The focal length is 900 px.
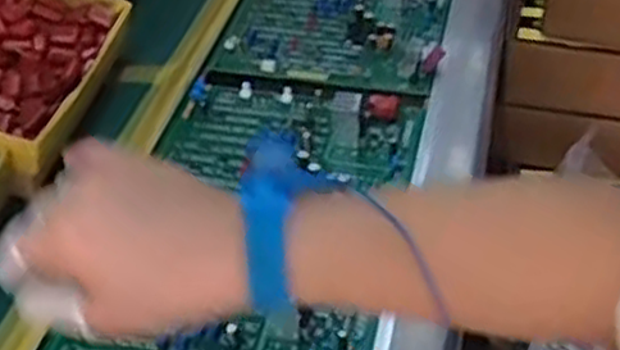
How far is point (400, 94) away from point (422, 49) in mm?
46

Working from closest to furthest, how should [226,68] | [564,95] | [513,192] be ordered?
[513,192] → [226,68] → [564,95]

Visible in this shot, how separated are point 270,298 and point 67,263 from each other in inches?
3.48

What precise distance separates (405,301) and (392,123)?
0.918 ft

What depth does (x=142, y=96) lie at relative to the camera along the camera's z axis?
69.2 cm

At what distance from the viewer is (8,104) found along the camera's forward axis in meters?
0.63

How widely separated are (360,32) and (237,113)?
0.14m

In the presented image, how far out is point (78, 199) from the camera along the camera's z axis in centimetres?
37.9

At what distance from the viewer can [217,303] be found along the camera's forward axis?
386 mm

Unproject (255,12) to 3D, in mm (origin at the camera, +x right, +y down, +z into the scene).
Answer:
(-48, -143, 785)

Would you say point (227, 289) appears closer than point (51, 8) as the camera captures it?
Yes

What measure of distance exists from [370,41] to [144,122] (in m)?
0.20

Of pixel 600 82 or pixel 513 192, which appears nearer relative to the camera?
pixel 513 192

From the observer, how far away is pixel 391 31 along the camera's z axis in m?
0.74

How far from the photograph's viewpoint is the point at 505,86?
816 millimetres

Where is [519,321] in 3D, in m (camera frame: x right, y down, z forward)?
(0.102, 0.071, 0.435)

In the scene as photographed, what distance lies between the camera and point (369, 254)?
1.309 ft

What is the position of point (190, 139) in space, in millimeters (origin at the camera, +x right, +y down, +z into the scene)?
(-89, -27, 664)

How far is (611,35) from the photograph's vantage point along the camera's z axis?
2.494 feet

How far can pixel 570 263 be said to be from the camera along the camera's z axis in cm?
43.6

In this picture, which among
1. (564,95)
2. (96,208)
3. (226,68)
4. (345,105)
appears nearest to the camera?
(96,208)

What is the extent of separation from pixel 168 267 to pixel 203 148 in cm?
28.1

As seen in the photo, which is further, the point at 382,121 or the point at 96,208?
the point at 382,121
